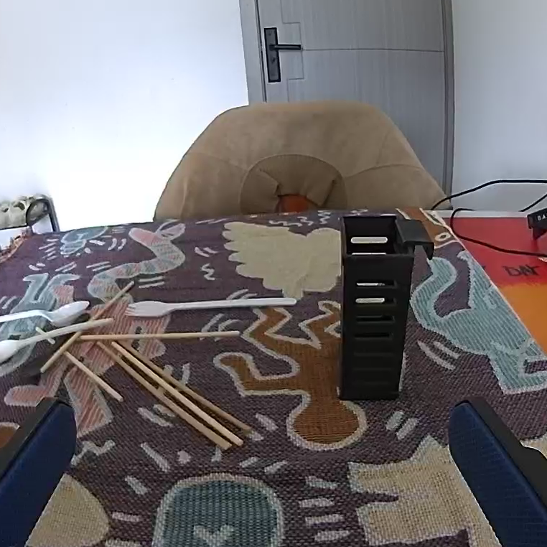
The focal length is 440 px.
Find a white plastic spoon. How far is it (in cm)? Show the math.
Pixel: (144, 311)
Endpoints: (127, 309), (292, 304)
Span in the image = √((292 - 127)² + (309 - 304)²) = 165 px
True span ≈ 17.8 cm
Depth = focal length × true span / span in the image = 440 × 17.8 / 165 = 47.5 cm
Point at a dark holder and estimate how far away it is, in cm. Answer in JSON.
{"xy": [367, 297], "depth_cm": 28.8}
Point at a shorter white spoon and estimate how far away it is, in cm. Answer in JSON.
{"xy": [60, 317], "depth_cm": 45.2}
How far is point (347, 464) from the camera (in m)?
0.267
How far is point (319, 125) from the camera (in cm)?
83.8
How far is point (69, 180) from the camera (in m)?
1.957
